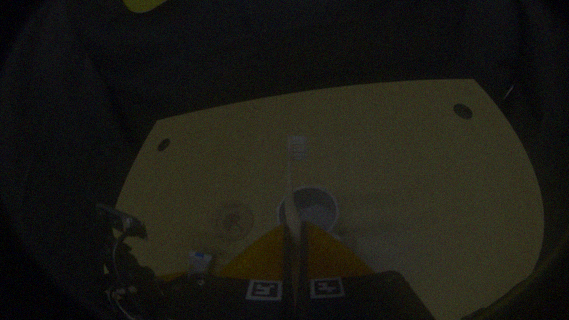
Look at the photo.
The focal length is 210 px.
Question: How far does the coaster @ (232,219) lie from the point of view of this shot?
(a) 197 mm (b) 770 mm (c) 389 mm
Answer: c

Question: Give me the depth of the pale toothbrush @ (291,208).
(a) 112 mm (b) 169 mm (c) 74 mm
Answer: b

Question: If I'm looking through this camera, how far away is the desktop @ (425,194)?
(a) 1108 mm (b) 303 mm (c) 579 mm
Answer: b

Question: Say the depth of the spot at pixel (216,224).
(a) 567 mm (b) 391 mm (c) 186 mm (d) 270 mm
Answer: b

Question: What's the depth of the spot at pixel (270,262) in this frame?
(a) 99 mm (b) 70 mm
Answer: a

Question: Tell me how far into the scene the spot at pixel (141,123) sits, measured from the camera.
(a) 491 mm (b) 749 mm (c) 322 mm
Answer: b

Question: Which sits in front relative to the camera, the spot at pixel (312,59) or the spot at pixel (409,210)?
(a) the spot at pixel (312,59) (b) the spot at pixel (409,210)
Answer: b

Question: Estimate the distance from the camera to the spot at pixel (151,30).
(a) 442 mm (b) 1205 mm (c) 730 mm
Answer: a

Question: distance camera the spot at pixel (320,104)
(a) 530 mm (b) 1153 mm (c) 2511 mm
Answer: a

